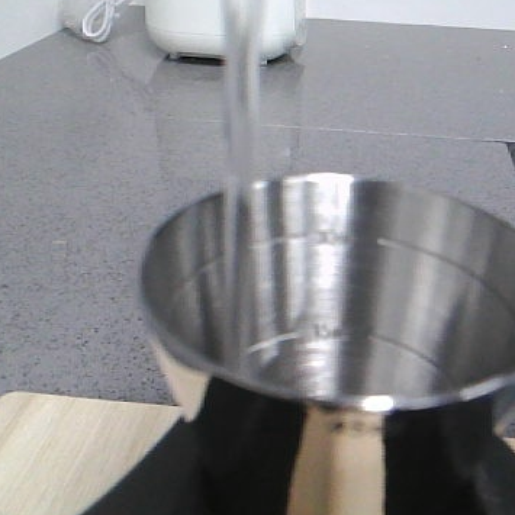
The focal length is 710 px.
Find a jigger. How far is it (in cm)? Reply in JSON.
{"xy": [404, 309], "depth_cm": 12.2}
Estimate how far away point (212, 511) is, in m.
0.09
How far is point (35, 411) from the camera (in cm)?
32.0
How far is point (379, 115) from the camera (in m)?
0.78
